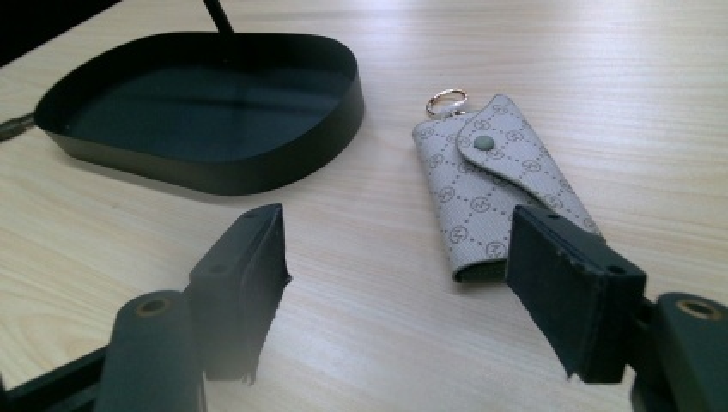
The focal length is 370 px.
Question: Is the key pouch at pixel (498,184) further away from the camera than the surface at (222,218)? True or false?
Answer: false

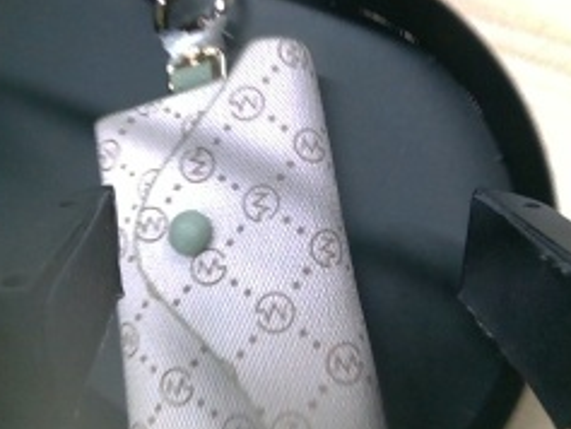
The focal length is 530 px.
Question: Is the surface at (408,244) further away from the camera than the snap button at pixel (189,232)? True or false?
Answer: true

